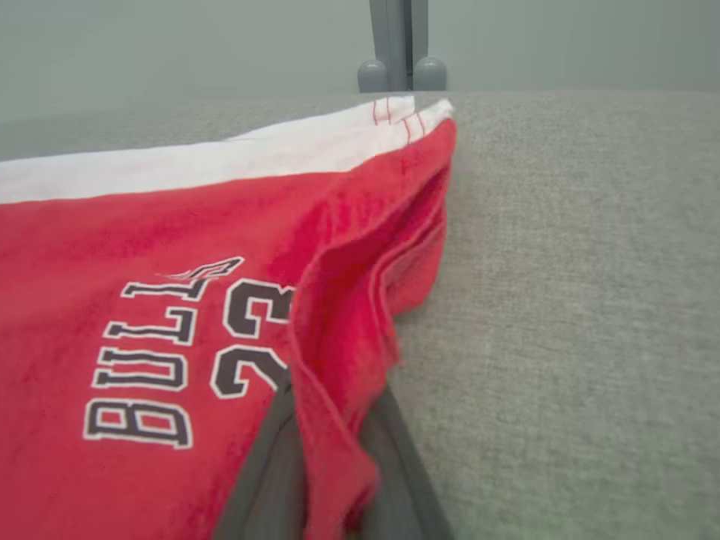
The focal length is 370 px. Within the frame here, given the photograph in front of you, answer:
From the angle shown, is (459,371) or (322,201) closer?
(459,371)

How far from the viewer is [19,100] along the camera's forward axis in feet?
2.19

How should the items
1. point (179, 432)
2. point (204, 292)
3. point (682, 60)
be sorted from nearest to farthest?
point (179, 432) < point (204, 292) < point (682, 60)

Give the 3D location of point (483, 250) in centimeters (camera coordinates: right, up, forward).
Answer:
(3.6, 0.6, 11.3)

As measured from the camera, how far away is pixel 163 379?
83 mm

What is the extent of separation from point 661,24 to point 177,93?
2.025 feet

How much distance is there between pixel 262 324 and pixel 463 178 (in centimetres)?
8.8

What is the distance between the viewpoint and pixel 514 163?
0.461 ft

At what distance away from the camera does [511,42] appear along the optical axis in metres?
0.44

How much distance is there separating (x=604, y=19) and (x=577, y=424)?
1.545ft

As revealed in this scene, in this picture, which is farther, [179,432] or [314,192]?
[314,192]

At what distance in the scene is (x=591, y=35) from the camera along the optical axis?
0.41 meters

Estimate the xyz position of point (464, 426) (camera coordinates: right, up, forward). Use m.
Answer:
(0.023, -0.035, 0.081)

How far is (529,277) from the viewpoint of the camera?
106 millimetres

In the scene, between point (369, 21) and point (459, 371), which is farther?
point (369, 21)

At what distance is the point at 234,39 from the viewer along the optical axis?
1.644 ft

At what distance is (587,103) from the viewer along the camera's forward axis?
0.548 feet

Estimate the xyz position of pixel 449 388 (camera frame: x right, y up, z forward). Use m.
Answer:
(0.021, -0.028, 0.087)

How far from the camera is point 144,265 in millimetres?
111

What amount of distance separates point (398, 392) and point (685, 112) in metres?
0.16

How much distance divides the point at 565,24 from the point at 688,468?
1.546 feet

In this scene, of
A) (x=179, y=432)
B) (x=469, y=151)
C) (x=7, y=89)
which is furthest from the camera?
(x=7, y=89)

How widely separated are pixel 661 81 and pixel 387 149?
1.507 feet
